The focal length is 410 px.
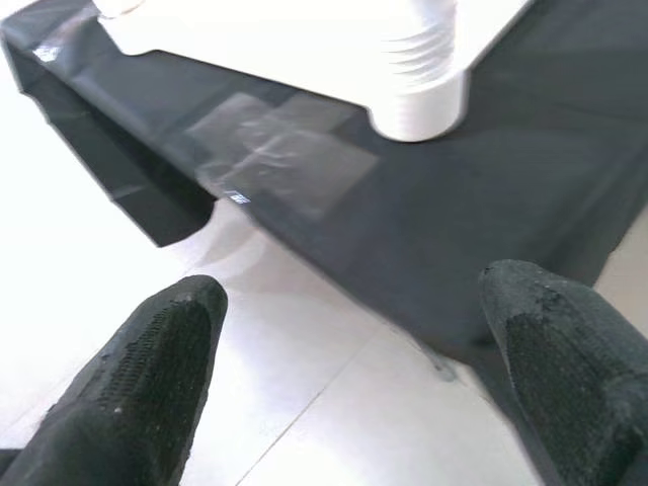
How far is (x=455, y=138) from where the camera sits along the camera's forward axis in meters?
0.228

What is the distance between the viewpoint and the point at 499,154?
0.696ft

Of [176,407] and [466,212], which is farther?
[466,212]

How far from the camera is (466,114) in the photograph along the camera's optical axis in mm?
234

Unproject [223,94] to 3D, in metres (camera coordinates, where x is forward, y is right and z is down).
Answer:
(0.325, -0.082, -0.119)

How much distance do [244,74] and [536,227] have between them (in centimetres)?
25.5

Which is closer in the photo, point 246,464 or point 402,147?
point 402,147

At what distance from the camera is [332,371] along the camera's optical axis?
2.923 feet

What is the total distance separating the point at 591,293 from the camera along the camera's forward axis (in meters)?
0.074

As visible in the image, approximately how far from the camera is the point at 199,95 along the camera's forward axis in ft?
1.097

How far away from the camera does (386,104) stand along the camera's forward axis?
0.221 metres

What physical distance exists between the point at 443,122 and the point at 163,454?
0.206 m

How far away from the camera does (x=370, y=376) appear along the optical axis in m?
0.870

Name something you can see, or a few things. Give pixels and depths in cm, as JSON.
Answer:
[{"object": "ribbed white threaded socket", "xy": [419, 86], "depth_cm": 20.4}]

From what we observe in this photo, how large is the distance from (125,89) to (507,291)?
1.320ft

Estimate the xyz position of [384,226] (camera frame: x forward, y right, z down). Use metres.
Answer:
(0.209, 0.030, -0.009)

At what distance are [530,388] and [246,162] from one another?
23.2 cm

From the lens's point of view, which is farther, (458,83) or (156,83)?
(156,83)
